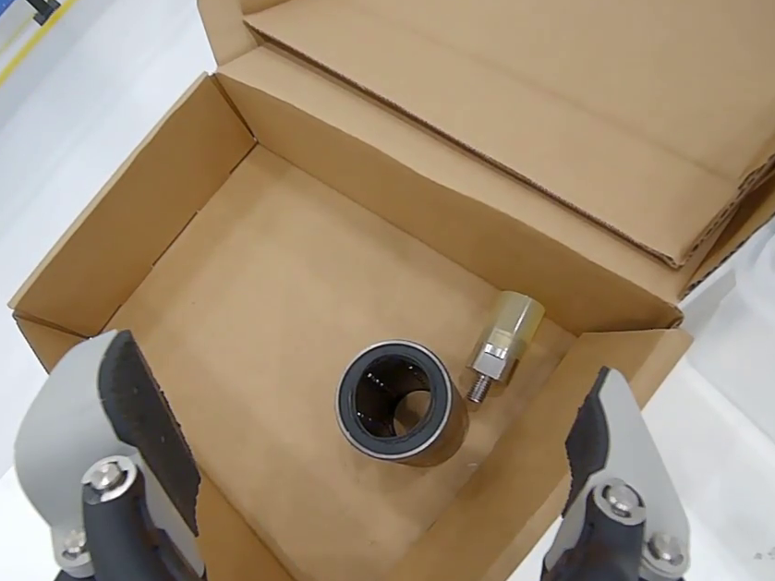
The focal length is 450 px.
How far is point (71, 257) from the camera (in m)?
0.292
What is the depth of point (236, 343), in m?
0.295
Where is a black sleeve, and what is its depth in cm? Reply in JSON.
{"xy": [393, 414], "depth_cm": 24.6}
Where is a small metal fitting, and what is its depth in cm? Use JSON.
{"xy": [501, 345], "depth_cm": 22.3}
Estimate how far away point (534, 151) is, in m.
0.201
